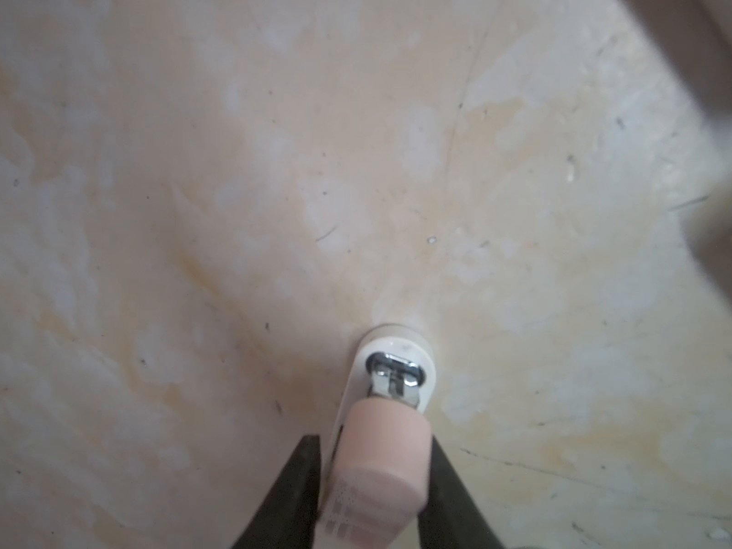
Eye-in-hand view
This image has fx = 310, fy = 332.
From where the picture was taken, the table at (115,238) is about 4.3 inches away.
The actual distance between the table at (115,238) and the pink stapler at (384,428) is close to 4.3 inches.
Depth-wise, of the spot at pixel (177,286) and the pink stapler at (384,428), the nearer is the pink stapler at (384,428).
